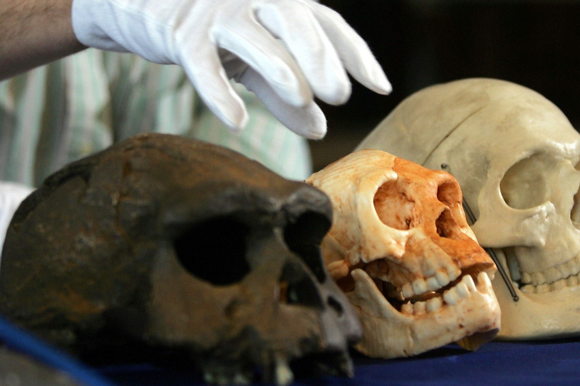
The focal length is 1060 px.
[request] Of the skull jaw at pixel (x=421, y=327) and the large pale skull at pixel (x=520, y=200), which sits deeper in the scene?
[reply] The large pale skull
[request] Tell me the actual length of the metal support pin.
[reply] About 10.9 cm
